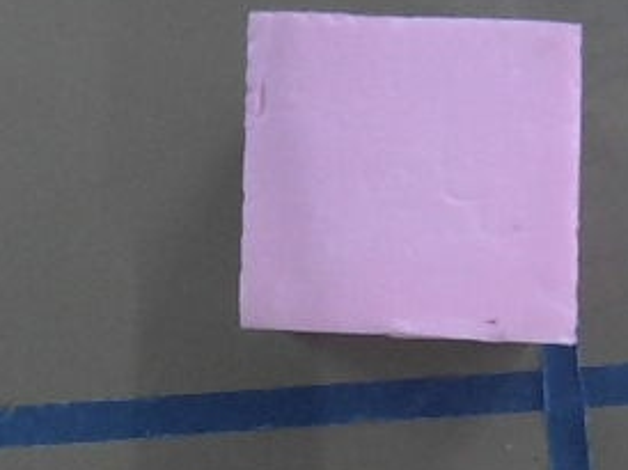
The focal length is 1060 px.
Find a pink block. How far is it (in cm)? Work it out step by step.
Pixel: (413, 143)
Edge pixels: (246, 173), (576, 182)
Apparent size = sqrt((576 - 246)**2 + (182 - 173)**2) = 330 px
Physical size ~ 6.0 cm
Depth = focal length * physical size / apparent size = 1060 * 6.0 / 330 = 19.3 cm
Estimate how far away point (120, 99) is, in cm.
25.4
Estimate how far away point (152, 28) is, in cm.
25.5
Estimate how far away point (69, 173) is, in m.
0.25
